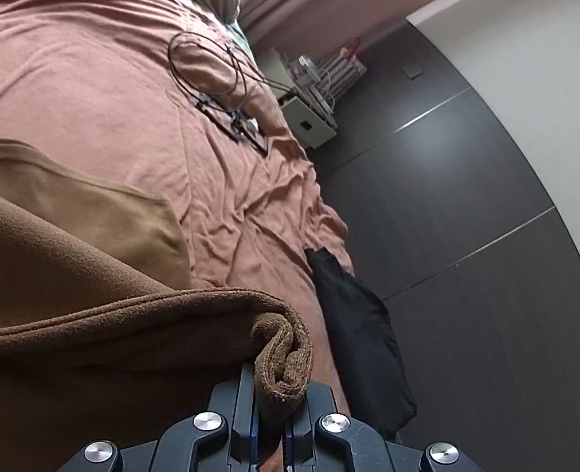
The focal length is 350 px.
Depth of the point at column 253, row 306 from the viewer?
0.104 m.
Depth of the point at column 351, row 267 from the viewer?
0.777 m.
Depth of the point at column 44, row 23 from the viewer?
0.345 m.
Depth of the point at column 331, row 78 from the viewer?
1.673 m.
